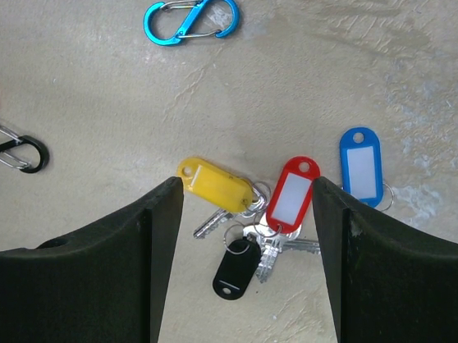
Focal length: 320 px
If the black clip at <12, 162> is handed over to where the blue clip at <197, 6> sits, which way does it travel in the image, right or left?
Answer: Right
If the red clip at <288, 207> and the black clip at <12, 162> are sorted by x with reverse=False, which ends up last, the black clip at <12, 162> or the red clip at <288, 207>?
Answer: The red clip
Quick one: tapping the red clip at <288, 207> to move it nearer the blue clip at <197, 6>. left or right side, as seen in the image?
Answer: Right
